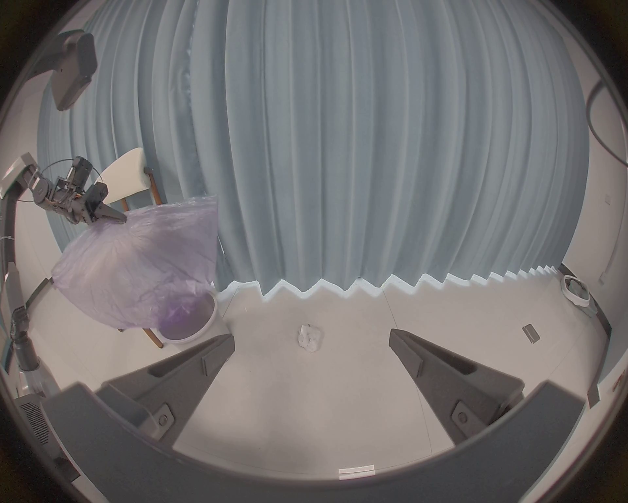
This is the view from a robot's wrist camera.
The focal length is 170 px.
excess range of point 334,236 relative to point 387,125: 24.2 cm
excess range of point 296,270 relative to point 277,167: 19.8 cm
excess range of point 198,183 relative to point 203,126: 10.1 cm
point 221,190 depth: 62.1 cm
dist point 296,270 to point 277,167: 44.1 cm
